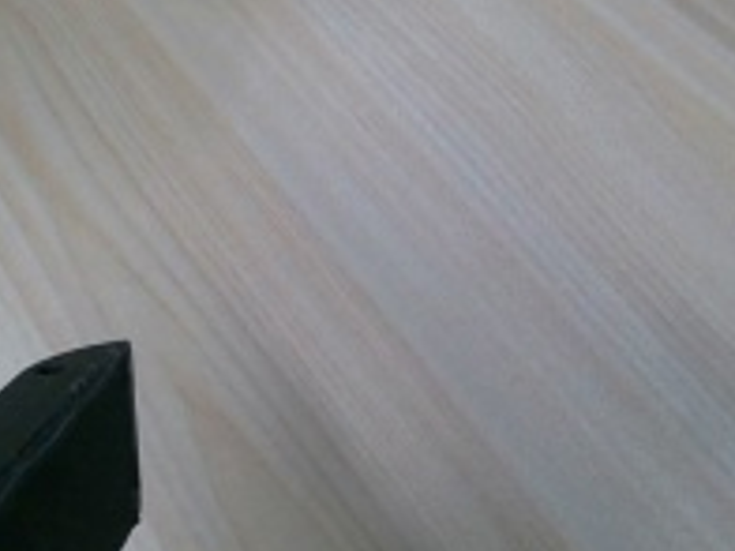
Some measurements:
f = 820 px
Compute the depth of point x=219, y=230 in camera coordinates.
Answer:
Estimated at 16.6 cm.
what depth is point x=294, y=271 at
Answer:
Point x=294, y=271 sits about 16.2 cm away.
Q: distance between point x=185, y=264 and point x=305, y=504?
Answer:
approx 5.3 cm
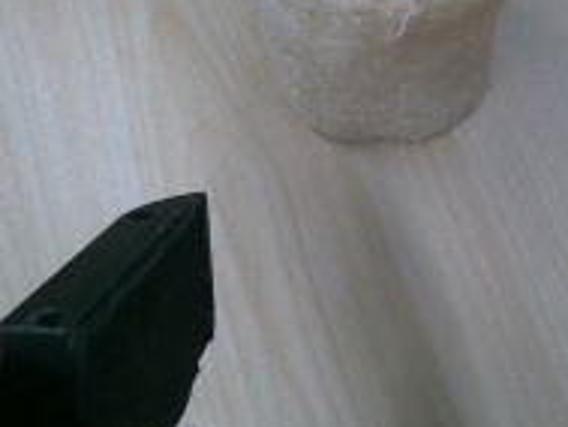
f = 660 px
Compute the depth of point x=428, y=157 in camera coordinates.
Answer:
Estimated at 17.7 cm.
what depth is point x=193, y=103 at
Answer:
Point x=193, y=103 sits about 18.9 cm away.
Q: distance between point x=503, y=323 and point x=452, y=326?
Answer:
approx 1.4 cm
